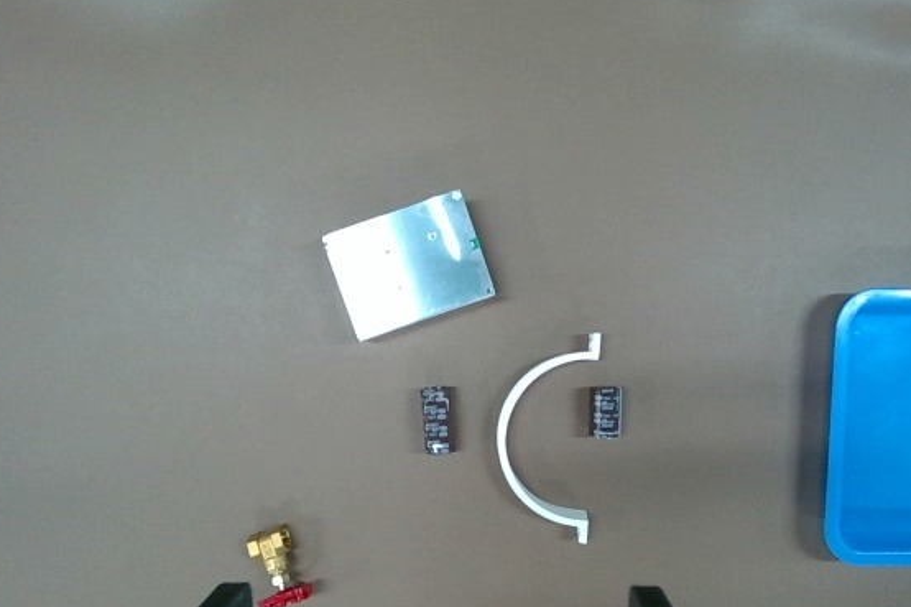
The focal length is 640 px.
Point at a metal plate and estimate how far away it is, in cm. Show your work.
Location: (406, 265)
Edges: (341, 289), (479, 241)
Size in pixels = √((479 - 341)² + (289 - 241)²) = 146 px
True size ≈ 13.0 cm
Depth = focal length · true size / size in pixels = 640 · 13.0 / 146 = 57.0 cm
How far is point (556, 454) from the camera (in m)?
0.621
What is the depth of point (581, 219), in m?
0.603
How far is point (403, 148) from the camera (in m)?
0.594
